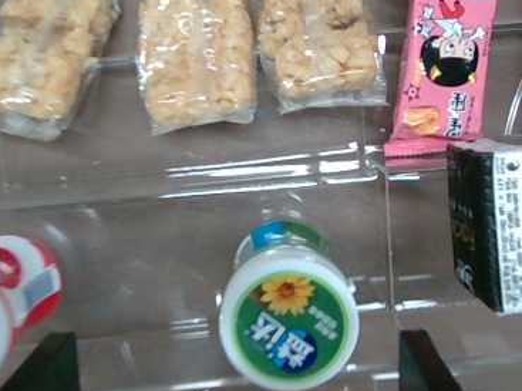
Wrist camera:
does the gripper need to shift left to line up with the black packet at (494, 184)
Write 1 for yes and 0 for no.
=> 0
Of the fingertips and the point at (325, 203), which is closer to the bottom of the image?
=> the fingertips
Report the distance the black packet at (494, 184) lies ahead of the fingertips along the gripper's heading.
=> 9.0 centimetres
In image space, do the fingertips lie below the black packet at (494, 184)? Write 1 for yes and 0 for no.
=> 1
